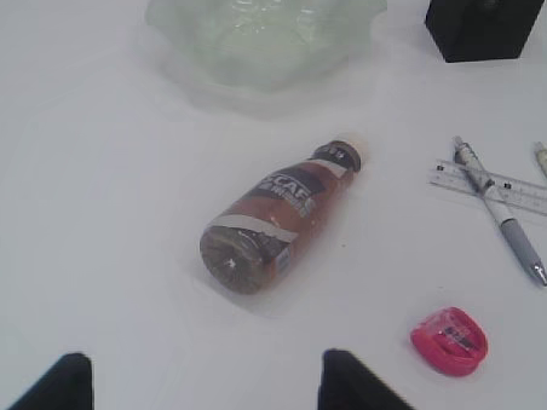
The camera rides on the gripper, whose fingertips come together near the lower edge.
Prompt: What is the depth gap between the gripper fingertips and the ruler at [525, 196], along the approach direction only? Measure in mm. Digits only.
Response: 332

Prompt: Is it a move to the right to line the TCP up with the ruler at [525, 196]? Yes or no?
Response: Yes.

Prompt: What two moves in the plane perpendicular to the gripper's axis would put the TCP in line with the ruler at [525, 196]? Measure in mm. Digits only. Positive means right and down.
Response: [243, 60]

